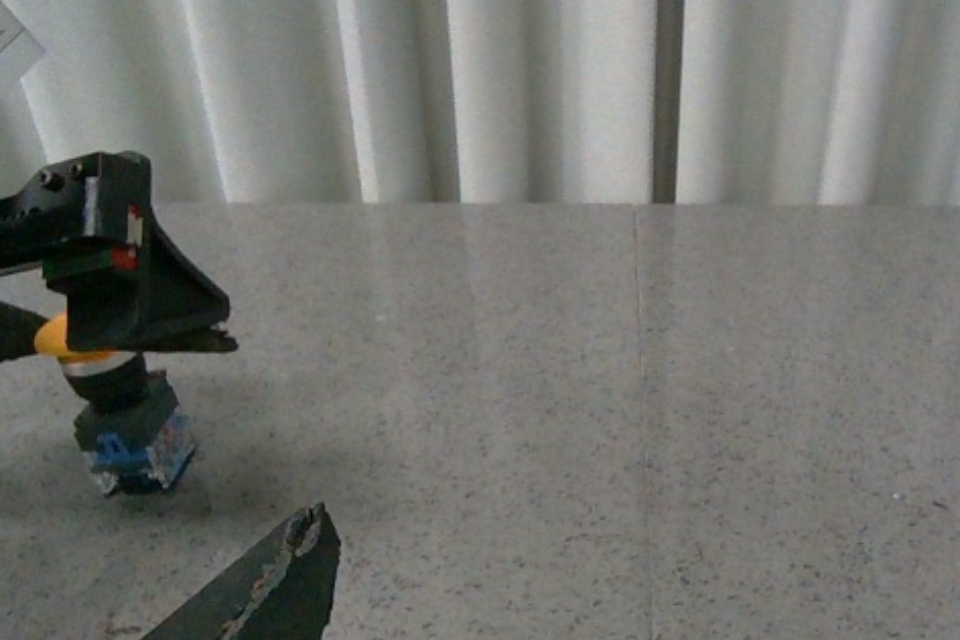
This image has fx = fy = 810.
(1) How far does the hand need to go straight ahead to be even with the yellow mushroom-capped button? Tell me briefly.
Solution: Looks like 183 millimetres.
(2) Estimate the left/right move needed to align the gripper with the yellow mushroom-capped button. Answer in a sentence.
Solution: It comes to 203 millimetres to the left.
